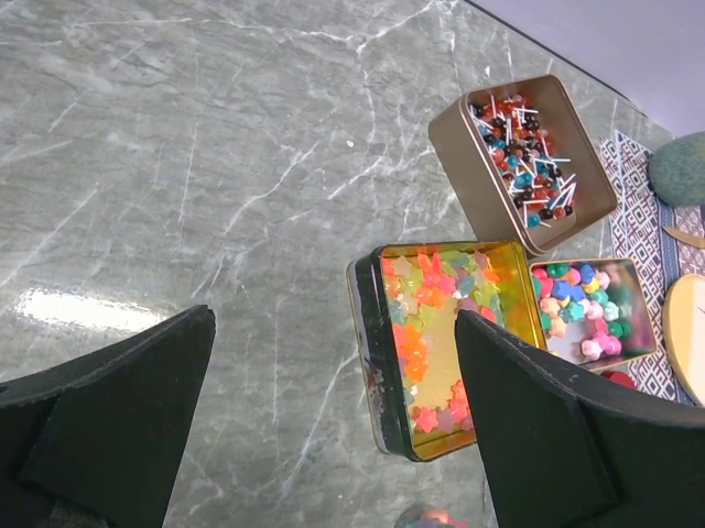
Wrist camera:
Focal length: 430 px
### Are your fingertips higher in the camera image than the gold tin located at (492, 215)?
No.

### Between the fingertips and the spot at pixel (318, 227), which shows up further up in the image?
In the image, the spot at pixel (318, 227) appears further up.

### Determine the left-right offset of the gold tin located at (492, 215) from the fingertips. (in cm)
Just about 14.8 cm to the right.

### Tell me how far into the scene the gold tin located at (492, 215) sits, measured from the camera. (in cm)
Estimated at 44.1 cm.

